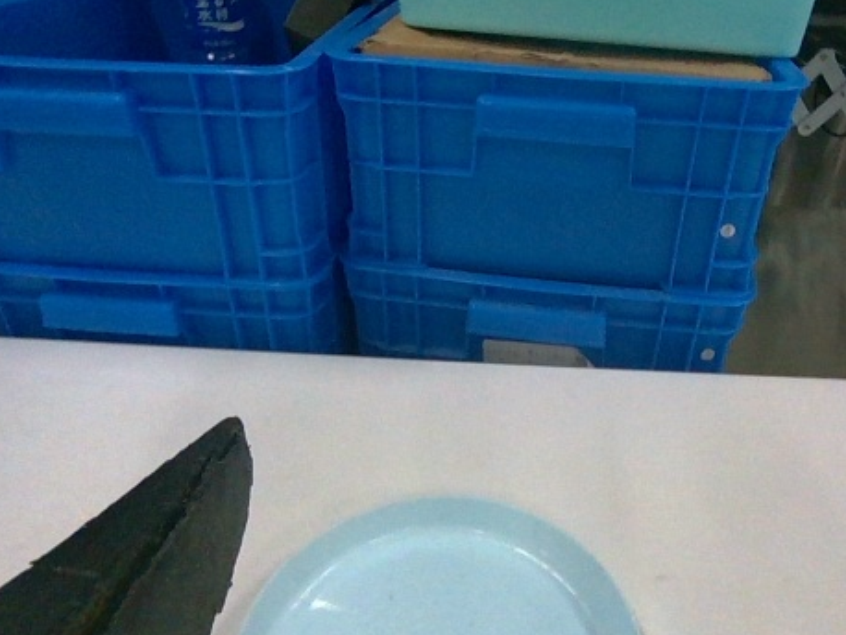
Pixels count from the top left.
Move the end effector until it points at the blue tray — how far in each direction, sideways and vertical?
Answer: 0.04 m to the left and 0.25 m down
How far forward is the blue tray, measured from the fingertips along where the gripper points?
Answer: 0.15 m
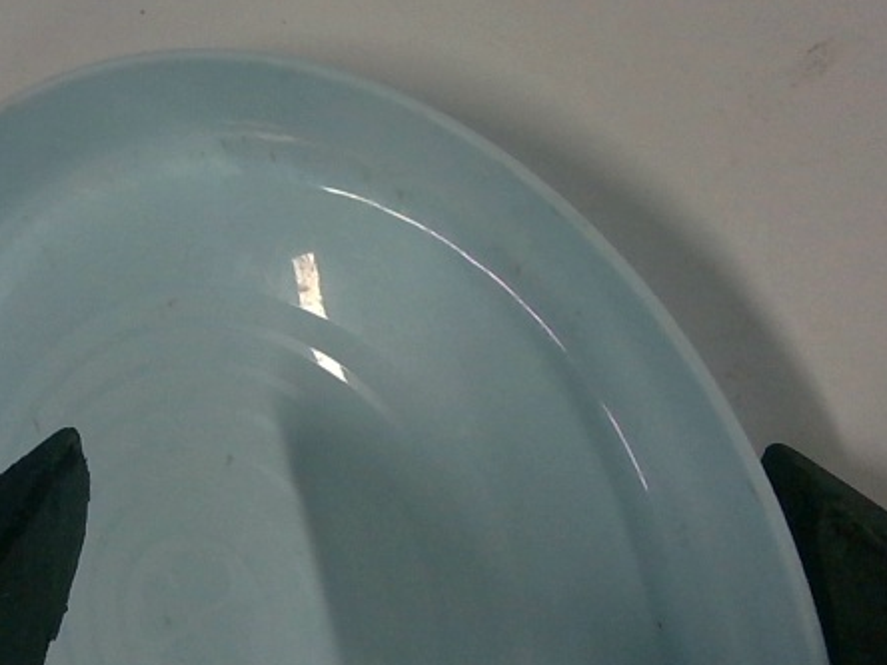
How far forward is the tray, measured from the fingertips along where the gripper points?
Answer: 0.02 m
